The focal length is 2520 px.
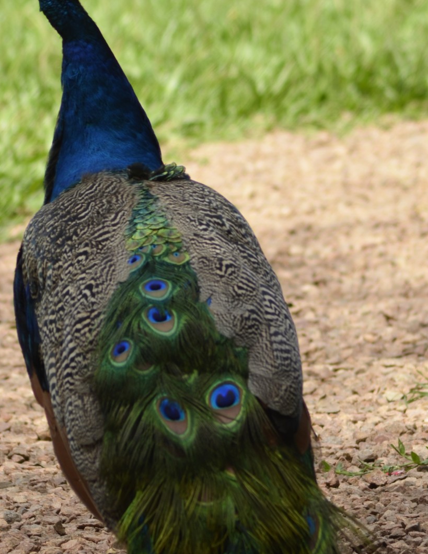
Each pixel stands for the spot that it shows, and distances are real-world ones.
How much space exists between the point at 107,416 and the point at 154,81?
9891mm

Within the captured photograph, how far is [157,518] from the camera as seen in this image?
15.9 ft

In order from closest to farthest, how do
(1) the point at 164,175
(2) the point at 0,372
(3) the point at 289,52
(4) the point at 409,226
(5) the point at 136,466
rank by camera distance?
(5) the point at 136,466 < (1) the point at 164,175 < (2) the point at 0,372 < (4) the point at 409,226 < (3) the point at 289,52

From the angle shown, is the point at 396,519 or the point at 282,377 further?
the point at 396,519

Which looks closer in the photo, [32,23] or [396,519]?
[396,519]

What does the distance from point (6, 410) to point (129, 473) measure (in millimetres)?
3798

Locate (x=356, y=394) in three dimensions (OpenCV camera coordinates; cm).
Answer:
(49, 40, 861)

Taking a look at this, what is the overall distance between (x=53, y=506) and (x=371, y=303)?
339 centimetres

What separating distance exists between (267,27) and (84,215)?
35.2 ft

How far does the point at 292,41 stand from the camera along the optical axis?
1605cm

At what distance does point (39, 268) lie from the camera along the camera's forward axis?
5.95 meters

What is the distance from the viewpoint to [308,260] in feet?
37.2

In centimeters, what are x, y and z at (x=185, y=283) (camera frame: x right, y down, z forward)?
(-6, 1, 528)

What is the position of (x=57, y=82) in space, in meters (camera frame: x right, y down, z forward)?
(-0.95, -1.17, 15.17)

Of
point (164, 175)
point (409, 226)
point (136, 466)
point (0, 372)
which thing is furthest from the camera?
point (409, 226)

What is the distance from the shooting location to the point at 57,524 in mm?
6810

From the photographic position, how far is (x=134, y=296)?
5232 mm

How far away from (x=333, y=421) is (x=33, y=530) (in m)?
1.63

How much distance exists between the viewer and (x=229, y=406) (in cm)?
496

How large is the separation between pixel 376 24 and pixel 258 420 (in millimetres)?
11598

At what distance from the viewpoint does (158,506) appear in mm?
4853

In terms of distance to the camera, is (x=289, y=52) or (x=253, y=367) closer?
(x=253, y=367)

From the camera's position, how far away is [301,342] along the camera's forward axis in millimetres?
9722
